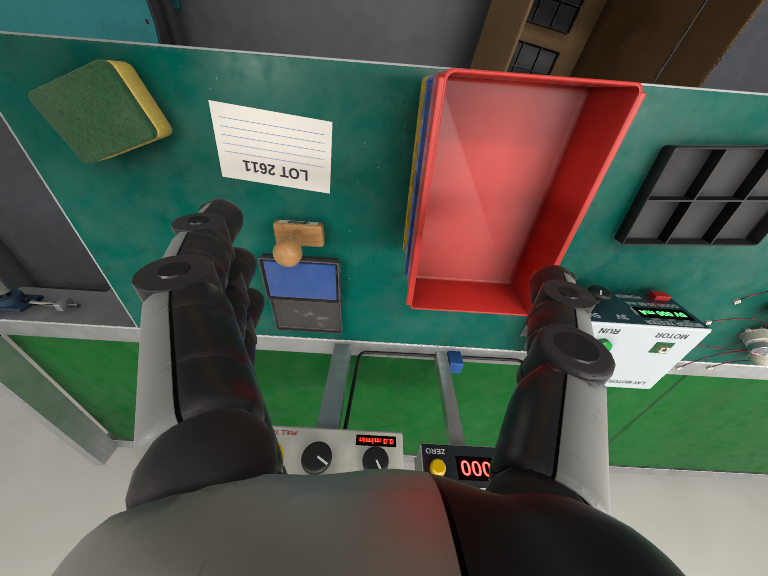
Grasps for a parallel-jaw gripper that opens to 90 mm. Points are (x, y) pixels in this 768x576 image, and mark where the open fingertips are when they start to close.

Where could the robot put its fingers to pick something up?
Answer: [[74, 61], [145, 157]]

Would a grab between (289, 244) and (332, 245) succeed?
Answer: No

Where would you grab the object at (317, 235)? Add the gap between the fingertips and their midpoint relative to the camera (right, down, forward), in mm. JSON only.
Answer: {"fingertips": [[271, 245], [314, 249]], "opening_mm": 51, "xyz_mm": [-108, -48, 330]}

